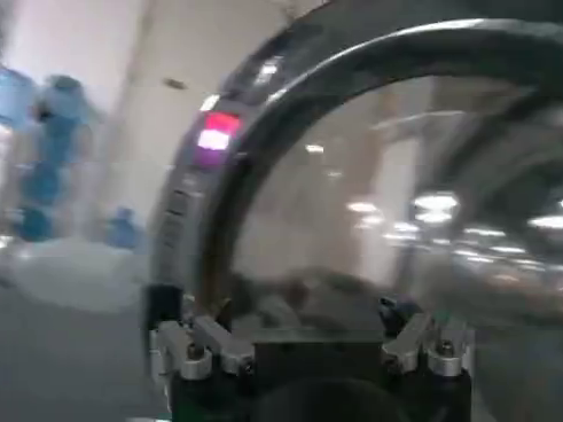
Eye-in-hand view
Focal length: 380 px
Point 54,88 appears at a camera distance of 2.39 m.
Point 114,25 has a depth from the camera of 2.71 m.
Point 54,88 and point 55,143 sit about 0.34 m from each other.
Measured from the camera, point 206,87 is 3.07 m away.
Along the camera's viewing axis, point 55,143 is 2.44 m out.
